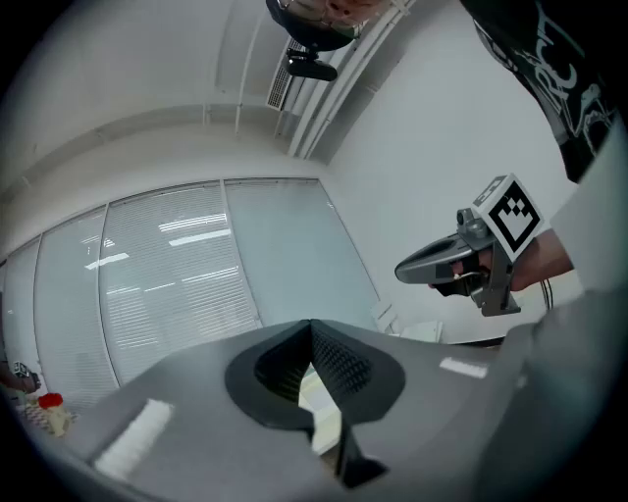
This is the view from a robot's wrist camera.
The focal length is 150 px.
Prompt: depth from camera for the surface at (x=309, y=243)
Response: About 130.8 centimetres

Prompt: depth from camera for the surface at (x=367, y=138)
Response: About 143.4 centimetres

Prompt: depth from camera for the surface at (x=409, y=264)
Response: About 16.6 centimetres

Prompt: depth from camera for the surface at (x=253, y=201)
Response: About 123.9 centimetres

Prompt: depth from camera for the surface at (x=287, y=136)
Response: About 190.6 centimetres

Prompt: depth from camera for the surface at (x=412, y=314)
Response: About 117.9 centimetres

